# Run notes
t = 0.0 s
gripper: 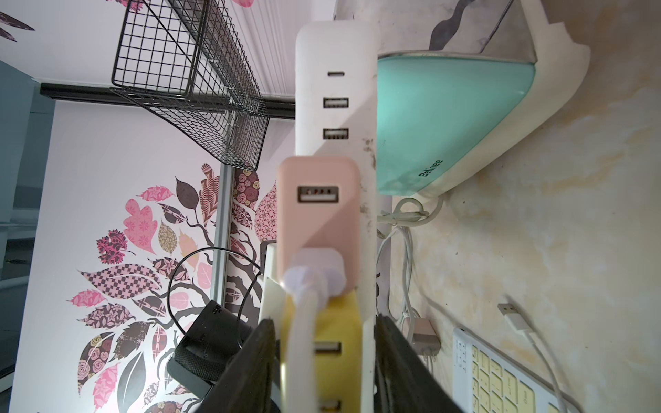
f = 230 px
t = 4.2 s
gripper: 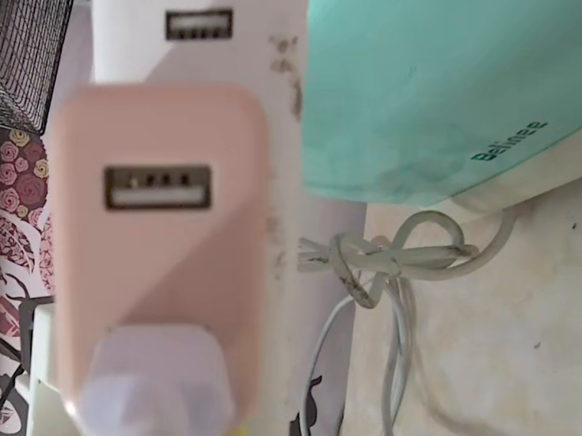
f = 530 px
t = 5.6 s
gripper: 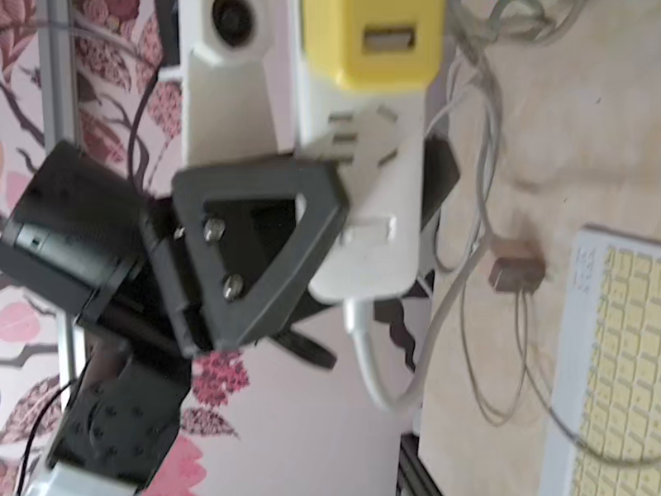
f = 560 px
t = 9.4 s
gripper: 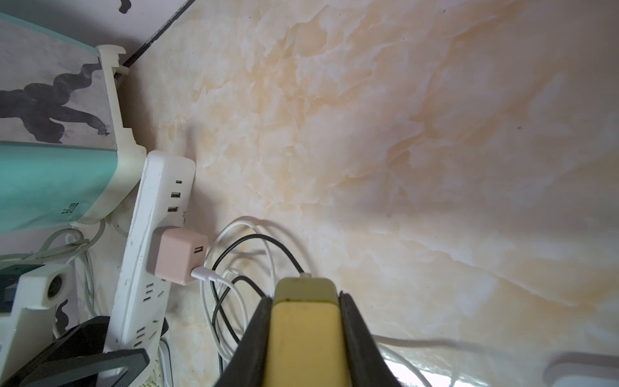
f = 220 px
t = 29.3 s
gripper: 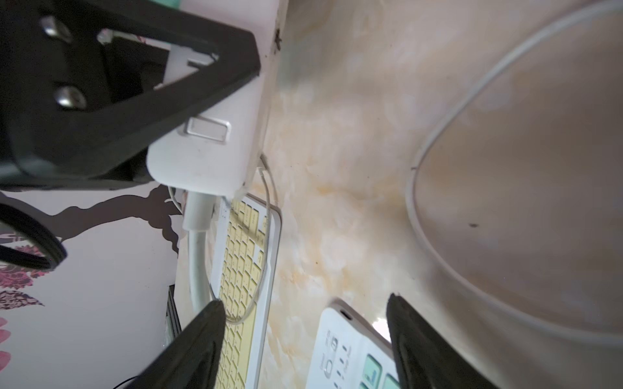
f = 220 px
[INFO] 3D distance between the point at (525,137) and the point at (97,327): 81.4 centimetres
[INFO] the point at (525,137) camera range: 8.3 centimetres
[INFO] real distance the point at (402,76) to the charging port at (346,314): 14.0 centimetres
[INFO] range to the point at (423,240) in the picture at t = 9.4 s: 13.0 centimetres
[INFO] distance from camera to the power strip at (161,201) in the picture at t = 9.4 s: 21.4 centimetres
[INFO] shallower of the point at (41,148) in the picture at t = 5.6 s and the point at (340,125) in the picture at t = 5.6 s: the point at (340,125) in the picture at t = 5.6 s
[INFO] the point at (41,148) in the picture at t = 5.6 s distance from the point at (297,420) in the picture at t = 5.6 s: 44.5 centimetres
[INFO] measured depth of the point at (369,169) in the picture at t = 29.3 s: 13.6 centimetres
